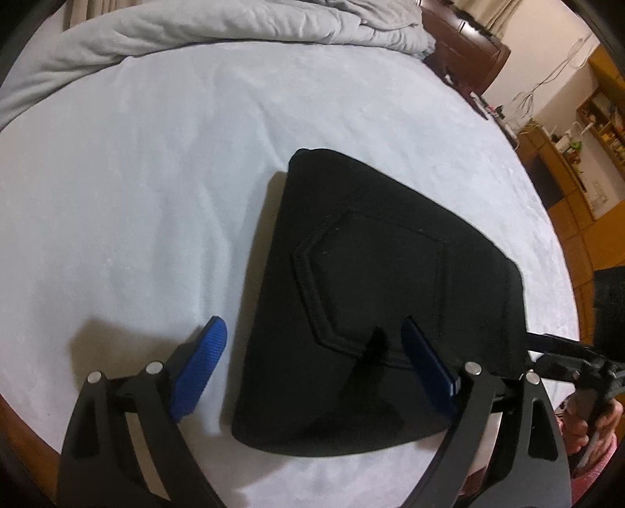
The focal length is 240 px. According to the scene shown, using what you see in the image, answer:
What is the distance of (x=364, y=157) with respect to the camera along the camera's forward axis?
0.275 metres

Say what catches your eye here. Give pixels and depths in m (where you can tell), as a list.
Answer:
- bed (137, 195): 0.147 m
- folded black pants (382, 281)

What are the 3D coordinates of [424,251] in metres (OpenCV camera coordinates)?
(0.082, -0.005, 0.163)

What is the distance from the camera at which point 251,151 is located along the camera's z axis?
20.9cm

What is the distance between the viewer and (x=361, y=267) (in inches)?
5.64

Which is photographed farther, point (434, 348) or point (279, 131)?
point (279, 131)

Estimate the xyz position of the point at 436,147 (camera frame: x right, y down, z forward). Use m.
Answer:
(0.246, -0.219, 0.397)

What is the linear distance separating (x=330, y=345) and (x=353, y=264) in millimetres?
50

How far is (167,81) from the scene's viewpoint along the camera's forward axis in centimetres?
21.0

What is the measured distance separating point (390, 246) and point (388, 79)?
61.6 cm

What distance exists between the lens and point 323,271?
135 millimetres

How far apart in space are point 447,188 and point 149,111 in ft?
1.411

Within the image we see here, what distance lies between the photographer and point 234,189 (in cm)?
18.5

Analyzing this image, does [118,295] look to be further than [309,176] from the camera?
No

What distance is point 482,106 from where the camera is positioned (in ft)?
3.200

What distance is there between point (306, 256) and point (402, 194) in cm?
10.1

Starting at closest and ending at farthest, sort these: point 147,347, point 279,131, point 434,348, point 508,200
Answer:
point 434,348, point 147,347, point 279,131, point 508,200

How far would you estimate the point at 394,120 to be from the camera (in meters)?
0.377
